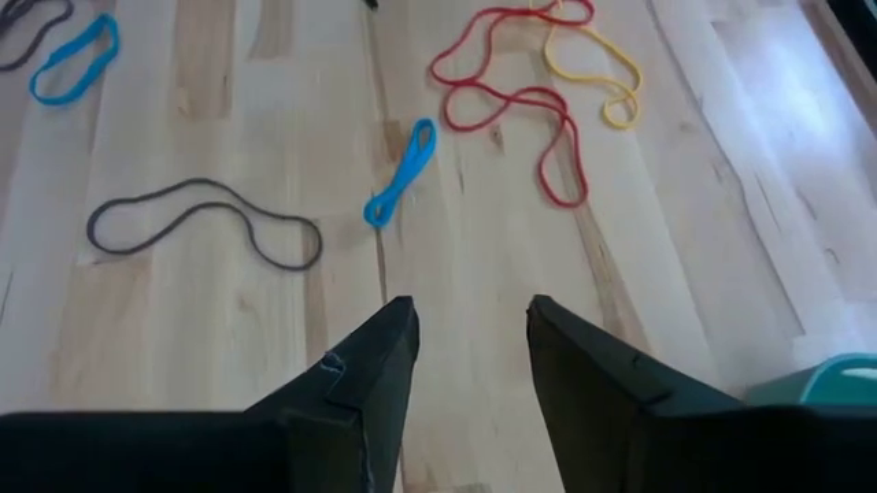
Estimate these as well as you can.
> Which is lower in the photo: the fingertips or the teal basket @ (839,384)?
The teal basket @ (839,384).
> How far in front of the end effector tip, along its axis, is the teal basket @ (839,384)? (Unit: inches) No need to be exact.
3 in.
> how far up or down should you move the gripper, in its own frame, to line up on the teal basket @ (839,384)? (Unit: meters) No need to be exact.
Down: 0.07 m.
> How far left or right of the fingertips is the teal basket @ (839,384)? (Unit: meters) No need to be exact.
Right: 0.17 m.
